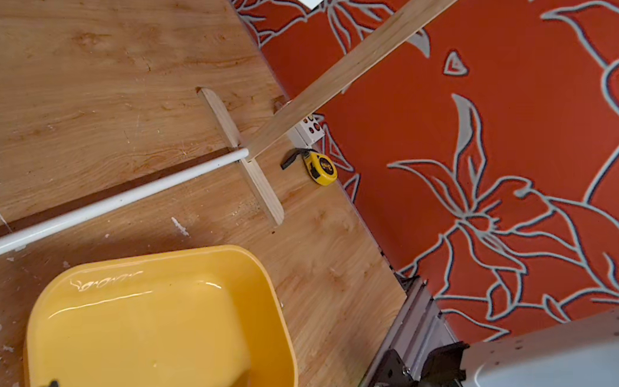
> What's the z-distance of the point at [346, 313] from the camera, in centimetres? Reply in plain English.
The point at [346, 313] is at a depth of 62.4 cm.
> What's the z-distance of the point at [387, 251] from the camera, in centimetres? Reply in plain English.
The point at [387, 251] is at a depth of 87.3 cm.
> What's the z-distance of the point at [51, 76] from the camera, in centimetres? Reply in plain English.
The point at [51, 76] is at a depth of 40.4 cm.
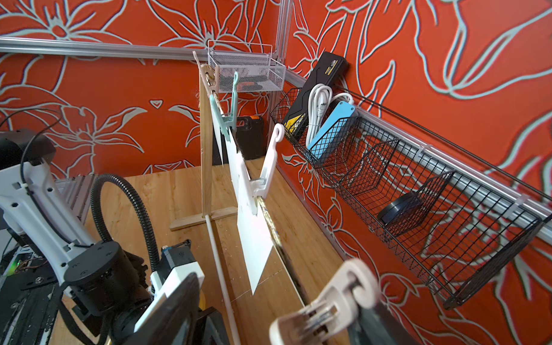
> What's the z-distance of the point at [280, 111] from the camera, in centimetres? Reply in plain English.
The point at [280, 111] is at a depth of 93.3 cm.
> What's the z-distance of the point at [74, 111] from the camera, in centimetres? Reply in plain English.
The point at [74, 111] is at a depth of 64.4 cm.
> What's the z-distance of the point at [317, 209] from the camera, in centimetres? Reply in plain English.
The point at [317, 209] is at a depth of 78.9 cm.
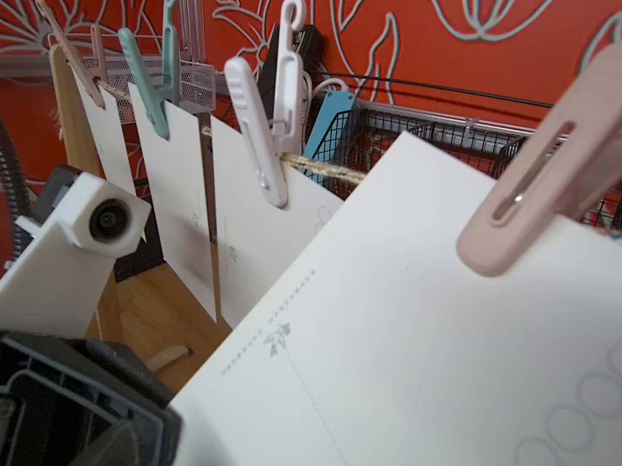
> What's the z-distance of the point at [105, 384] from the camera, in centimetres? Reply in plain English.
The point at [105, 384] is at a depth of 15.0 cm.
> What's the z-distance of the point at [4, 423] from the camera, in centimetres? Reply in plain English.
The point at [4, 423] is at a depth of 14.2 cm.
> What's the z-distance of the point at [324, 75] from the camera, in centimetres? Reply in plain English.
The point at [324, 75] is at a depth of 62.3 cm.
